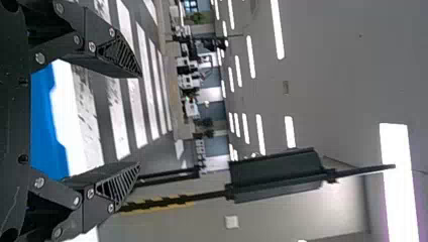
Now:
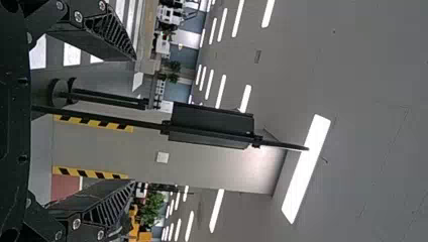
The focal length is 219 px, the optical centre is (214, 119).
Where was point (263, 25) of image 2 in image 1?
[280, 57]
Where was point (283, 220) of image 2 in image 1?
out of view
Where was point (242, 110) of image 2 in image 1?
[292, 143]
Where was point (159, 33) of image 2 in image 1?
[185, 99]
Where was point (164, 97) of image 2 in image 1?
[206, 154]
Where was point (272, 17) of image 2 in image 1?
[285, 48]
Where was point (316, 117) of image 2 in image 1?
[383, 126]
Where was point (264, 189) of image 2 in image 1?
[357, 226]
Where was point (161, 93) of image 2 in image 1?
[202, 151]
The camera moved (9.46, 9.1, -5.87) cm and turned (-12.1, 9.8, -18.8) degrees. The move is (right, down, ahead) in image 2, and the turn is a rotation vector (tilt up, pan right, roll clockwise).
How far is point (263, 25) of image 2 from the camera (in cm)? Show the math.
Same point in image 1: (280, 57)
Lens distortion: small
Without the rotation = (280, 57) rotated by (12.1, -9.8, 18.8) degrees = (269, 28)
Parallax in x = 269 - 263 = 6 px, too small to triangulate
Estimated depth ≈ 414.3 cm
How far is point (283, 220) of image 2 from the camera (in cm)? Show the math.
Same point in image 1: out of view, so can't triangulate
Estimated depth ≈ 259.0 cm
